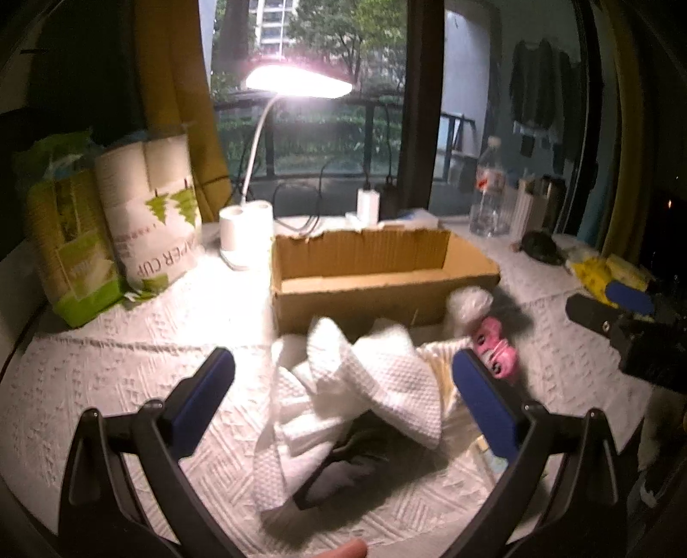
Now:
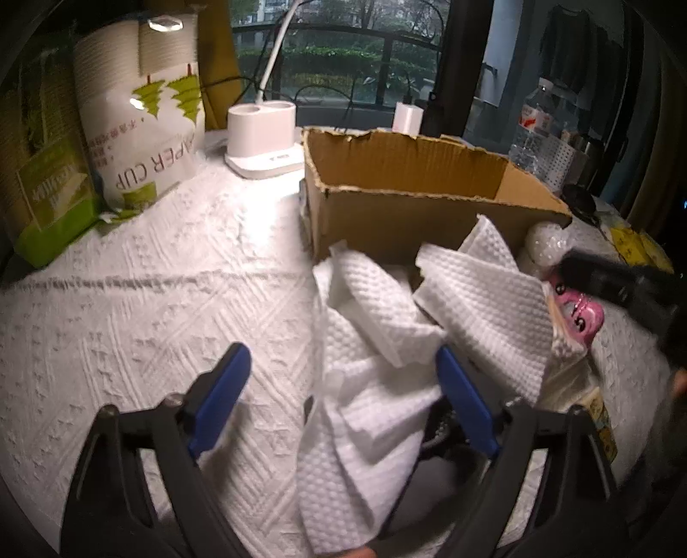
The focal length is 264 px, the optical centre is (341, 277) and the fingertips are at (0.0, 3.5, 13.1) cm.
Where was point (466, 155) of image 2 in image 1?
[409, 236]
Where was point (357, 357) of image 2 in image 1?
[298, 396]
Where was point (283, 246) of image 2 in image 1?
[261, 325]
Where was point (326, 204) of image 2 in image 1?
[278, 302]
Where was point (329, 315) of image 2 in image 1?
[280, 371]
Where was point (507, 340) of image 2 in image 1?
[405, 400]
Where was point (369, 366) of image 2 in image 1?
[303, 401]
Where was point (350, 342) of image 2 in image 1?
[294, 387]
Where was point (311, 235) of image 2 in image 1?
[274, 319]
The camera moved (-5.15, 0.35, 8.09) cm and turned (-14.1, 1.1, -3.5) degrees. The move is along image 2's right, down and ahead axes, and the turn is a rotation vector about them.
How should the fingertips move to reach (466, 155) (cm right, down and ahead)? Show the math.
Same point in image 1: (409, 236)
Lens distortion: too large to triangulate
Estimated depth: about 26.0 cm
Right of the camera: about 14.7 cm
Down from the camera: about -14.3 cm
Offset = (right, down, depth) - fingertips = (14.7, -14.3, 26.0) - (0.0, 3.5, 13.1) = (14.7, -17.8, 12.9) cm
Between the fingers? no
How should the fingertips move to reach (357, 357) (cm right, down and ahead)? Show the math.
Same point in image 1: (298, 396)
Lens distortion: too large to triangulate
Estimated depth: about 11.7 cm
Right of the camera: about 0.7 cm
Down from the camera: about 3.7 cm
Offset = (right, down, depth) - fingertips = (0.7, 3.7, 11.7) - (0.0, 3.5, 13.1) = (0.7, 0.2, -1.4) cm
Between the fingers? yes
